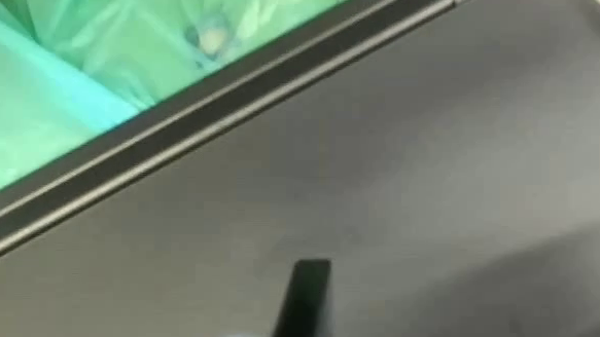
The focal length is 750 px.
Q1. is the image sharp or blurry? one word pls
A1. blurry

Q2. Can you see whether the point at [557, 328] or the point at [1, 3] is farther from the camera?
A2. point at [1, 3]

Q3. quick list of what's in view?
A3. green plastic bag, grey panel with a metallic edge, dark gripper tip

Q4. At what distance from the camera does the point at [277, 99] appear, in meters? Just the number.
A4. 0.245

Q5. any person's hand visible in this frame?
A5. no, none visible

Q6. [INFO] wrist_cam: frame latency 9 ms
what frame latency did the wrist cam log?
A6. The wrist cam logged a frame latency of 9 ms.

Q7. The point located at [344, 167] vs the point at [576, 273]: is the first one farther from the camera? Write 1 for yes and 0 for no.
A7. 1

